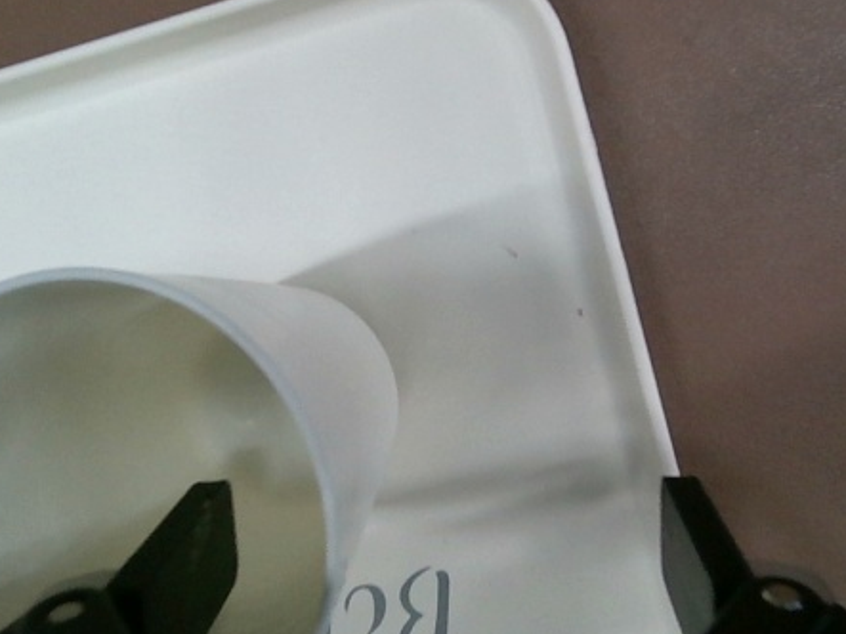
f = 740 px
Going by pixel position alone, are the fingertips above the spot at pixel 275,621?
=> Yes.
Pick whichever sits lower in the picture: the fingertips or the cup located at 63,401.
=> The fingertips.
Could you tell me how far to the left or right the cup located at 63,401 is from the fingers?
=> Left: 3.1 inches.
